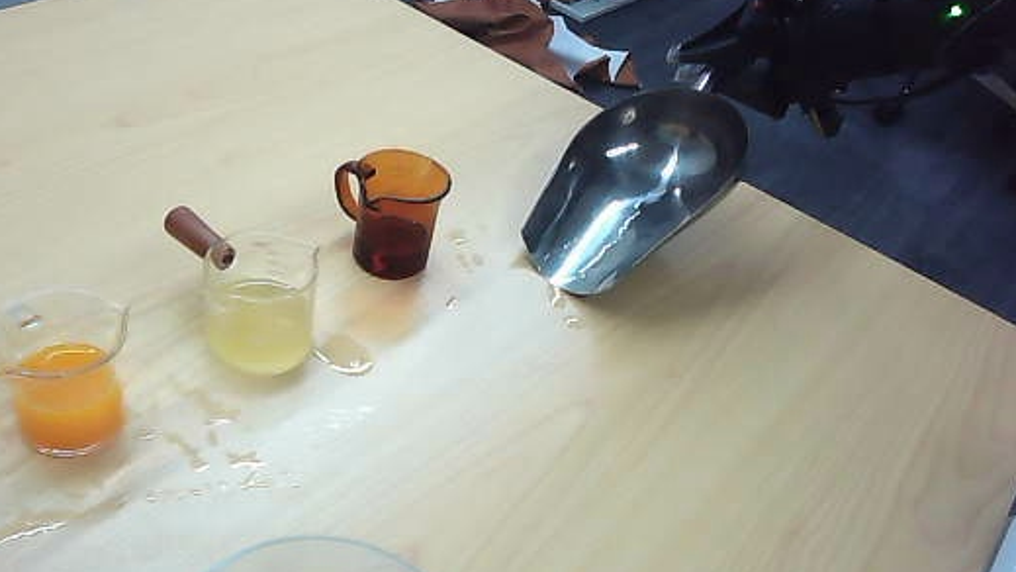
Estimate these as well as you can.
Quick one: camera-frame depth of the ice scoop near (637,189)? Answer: 23.7 inches
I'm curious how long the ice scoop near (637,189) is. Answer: 6.8 inches
